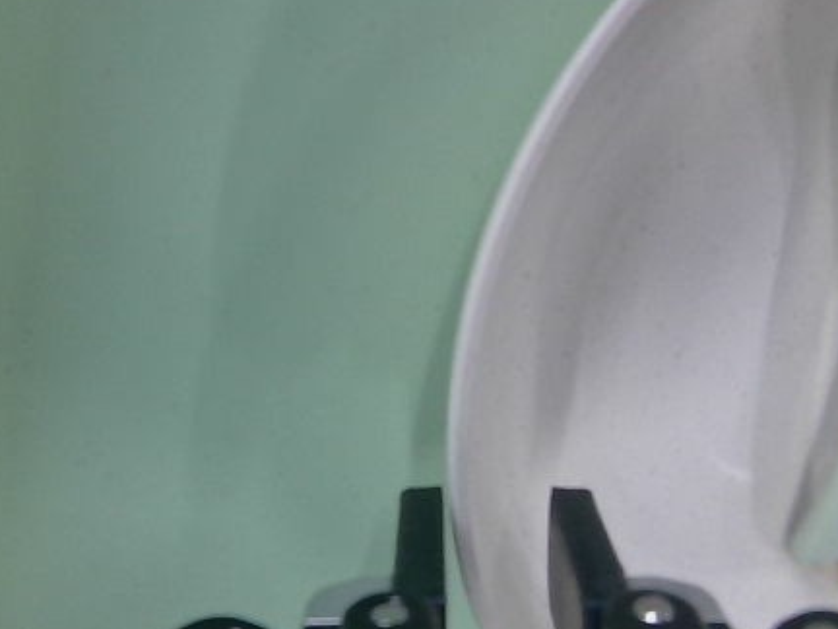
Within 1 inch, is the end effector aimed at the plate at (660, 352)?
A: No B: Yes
A
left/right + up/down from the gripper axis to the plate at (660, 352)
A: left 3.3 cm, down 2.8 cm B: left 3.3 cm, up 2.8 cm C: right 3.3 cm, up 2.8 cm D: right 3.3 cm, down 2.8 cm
C
